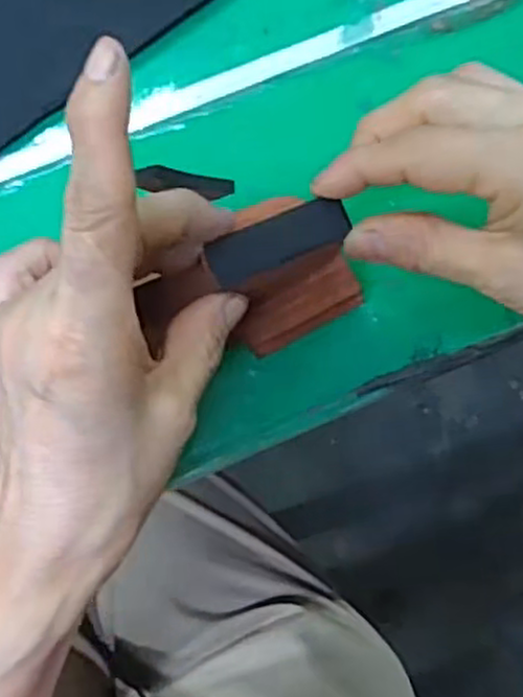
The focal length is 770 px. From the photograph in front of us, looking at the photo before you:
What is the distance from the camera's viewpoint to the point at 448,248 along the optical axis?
24.7 cm

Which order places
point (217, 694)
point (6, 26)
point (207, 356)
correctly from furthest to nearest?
point (217, 694) > point (6, 26) > point (207, 356)

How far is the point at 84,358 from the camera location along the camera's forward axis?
0.203 m

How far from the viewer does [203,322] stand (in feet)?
0.819

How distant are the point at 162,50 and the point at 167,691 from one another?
351 millimetres

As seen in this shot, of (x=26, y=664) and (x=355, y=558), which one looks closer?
(x=26, y=664)

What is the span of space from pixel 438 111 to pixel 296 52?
0.131 metres

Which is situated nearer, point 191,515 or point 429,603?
point 191,515

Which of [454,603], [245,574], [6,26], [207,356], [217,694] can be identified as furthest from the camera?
[454,603]

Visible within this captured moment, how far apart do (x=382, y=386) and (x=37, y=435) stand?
181mm

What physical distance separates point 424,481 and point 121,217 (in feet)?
2.889

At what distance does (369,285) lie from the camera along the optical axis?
348 mm

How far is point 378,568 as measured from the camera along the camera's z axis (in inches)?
39.72

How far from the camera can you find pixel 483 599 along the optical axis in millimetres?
973

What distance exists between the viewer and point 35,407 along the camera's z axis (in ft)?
0.683

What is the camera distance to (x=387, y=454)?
1.033 m

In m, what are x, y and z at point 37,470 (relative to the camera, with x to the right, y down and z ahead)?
(-0.061, 0.034, 0.210)

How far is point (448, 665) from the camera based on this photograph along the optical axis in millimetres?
967

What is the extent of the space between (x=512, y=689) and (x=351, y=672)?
662 mm

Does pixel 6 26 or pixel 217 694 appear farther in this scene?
pixel 217 694

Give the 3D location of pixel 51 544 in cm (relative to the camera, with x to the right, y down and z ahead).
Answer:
(-5.8, 5.4, 21.0)

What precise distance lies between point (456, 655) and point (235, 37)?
33.69 inches

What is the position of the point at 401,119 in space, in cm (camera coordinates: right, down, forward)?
(4.5, -7.4, 25.4)
